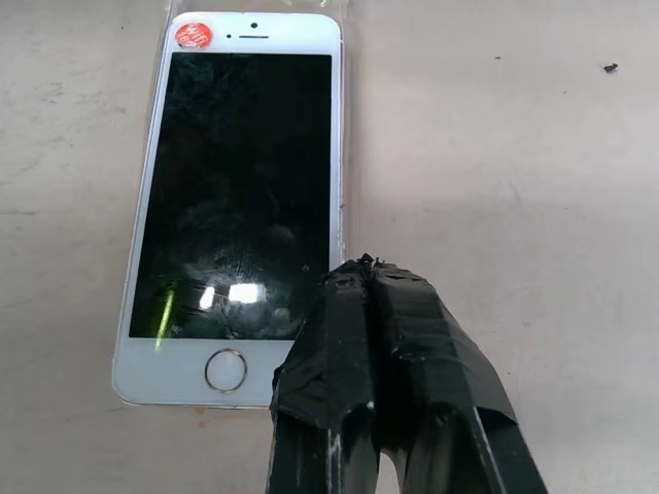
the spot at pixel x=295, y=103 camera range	123 millimeters
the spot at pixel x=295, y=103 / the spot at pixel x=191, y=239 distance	51 millimeters
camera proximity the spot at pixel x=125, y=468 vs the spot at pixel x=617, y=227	The spot at pixel x=125, y=468
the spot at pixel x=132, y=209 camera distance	121 millimeters
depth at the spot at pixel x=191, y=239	112 millimeters
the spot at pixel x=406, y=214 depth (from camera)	122 millimeters
